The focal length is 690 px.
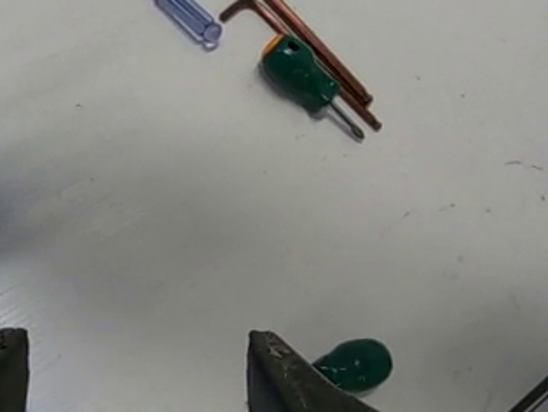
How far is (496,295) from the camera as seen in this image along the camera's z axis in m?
0.540

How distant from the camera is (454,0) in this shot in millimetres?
627

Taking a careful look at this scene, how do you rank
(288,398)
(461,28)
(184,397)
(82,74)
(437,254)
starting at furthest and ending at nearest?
(461,28)
(437,254)
(82,74)
(184,397)
(288,398)

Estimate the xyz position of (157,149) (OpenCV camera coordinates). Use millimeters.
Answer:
(-80, -39, 471)

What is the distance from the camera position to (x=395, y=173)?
54.2 centimetres

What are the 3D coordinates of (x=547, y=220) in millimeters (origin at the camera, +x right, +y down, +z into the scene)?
(213, 14, 584)

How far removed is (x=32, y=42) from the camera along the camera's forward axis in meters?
0.461

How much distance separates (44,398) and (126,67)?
0.236 m

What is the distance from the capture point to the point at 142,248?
443mm

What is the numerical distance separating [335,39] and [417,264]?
18.7 cm

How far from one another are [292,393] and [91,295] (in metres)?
0.338

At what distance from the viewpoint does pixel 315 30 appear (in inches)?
21.98

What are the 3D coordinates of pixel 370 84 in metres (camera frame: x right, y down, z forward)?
(0.073, -0.093, 0.561)

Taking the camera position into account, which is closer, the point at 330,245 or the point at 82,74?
the point at 82,74

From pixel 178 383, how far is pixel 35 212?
14.2cm

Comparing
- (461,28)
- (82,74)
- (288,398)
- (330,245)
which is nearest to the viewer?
(288,398)

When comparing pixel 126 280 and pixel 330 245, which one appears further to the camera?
pixel 330 245

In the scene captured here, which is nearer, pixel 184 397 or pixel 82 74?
pixel 184 397

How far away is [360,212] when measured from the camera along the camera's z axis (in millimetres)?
518

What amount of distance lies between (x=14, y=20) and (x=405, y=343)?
35.3cm

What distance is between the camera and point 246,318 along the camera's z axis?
1.493ft

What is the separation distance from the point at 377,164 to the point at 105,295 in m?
0.233

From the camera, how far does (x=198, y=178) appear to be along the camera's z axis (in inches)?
18.73
